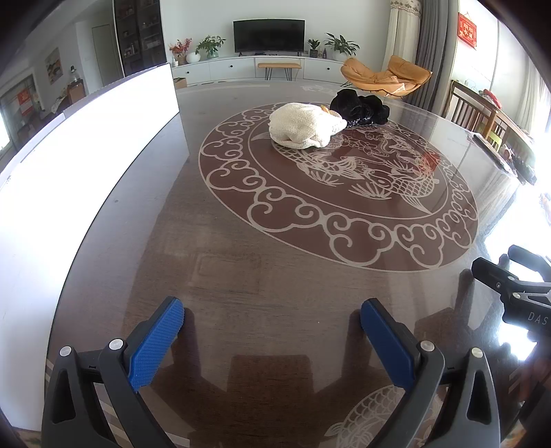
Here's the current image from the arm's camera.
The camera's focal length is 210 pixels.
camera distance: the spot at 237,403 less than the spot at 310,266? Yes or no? Yes.
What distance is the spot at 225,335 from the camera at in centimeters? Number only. 10.5
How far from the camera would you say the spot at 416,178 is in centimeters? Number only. 19.1
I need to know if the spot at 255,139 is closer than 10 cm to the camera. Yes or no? No.
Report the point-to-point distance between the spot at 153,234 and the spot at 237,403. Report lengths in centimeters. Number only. 13.0
